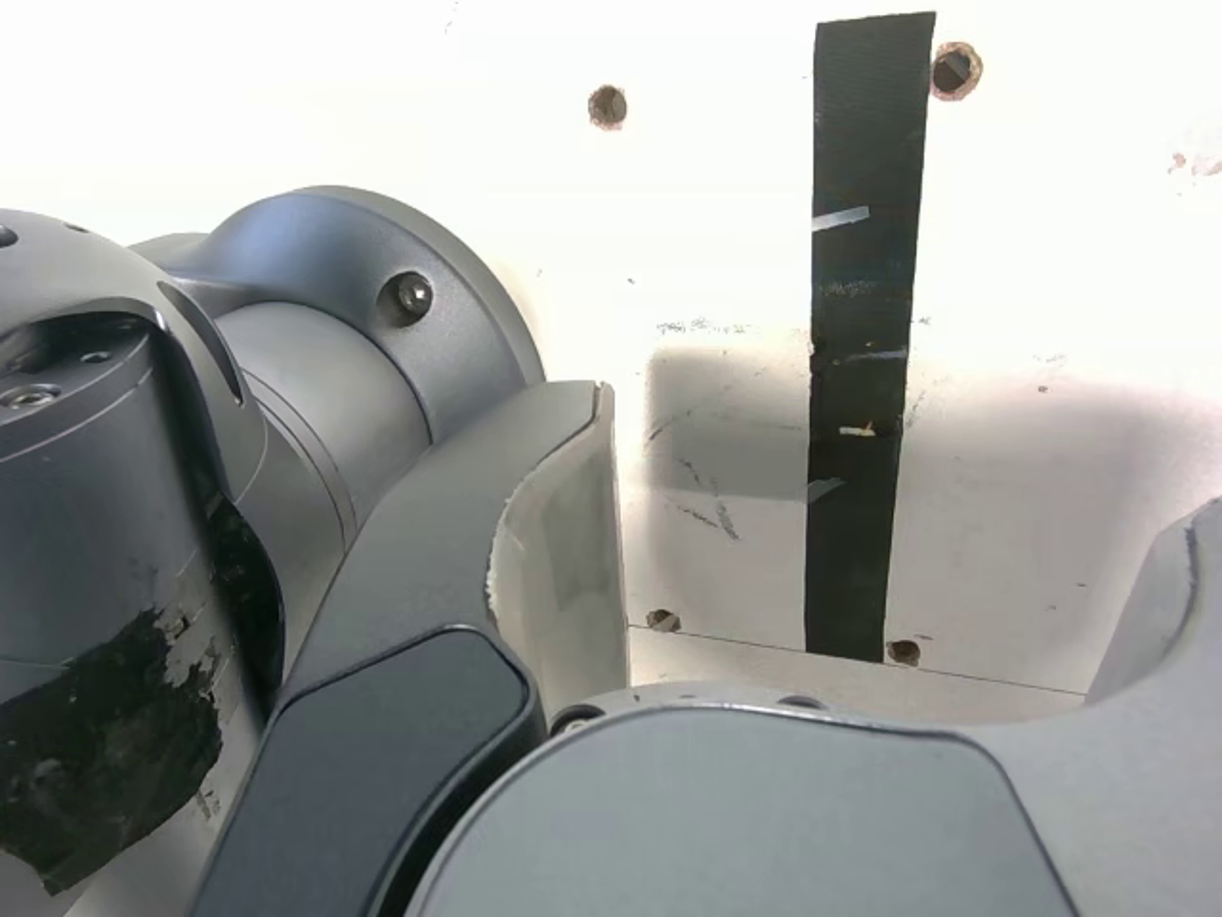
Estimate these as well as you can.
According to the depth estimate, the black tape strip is 13.6 centimeters from the camera.
